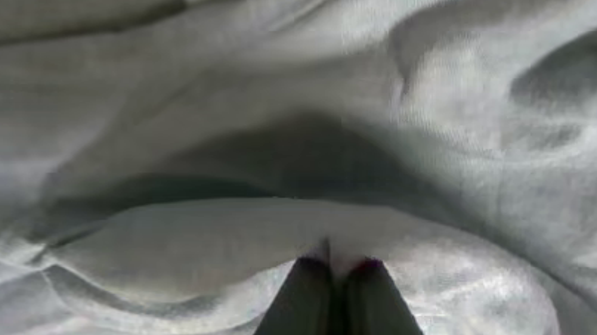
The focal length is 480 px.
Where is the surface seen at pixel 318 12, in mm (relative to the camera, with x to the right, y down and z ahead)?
(6, -44, 135)

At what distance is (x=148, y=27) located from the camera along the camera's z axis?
142 millimetres

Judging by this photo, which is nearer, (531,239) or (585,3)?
(585,3)

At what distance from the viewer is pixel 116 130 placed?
0.15 metres

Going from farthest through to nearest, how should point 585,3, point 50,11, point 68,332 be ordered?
1. point 68,332
2. point 50,11
3. point 585,3

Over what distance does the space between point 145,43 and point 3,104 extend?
0.160ft

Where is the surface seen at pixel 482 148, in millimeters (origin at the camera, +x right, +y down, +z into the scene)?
(57, -6, 144)

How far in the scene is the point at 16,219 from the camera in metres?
0.17

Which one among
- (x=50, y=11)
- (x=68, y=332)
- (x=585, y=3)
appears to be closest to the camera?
(x=585, y=3)

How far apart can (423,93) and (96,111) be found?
0.10m

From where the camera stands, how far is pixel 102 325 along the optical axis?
174 millimetres

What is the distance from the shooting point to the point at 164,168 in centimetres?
15.7

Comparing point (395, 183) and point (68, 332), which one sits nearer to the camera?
point (395, 183)

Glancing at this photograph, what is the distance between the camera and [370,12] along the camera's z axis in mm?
135

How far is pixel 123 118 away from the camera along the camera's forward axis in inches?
6.02

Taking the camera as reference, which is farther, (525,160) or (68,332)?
(68,332)

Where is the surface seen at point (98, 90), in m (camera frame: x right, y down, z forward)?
(-0.060, -0.023, 0.150)

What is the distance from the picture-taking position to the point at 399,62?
0.14 meters

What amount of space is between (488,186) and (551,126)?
0.087 feet

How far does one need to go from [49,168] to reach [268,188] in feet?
0.23

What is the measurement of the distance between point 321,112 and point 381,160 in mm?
24

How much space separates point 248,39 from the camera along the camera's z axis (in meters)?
0.14

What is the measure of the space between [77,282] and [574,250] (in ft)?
0.53
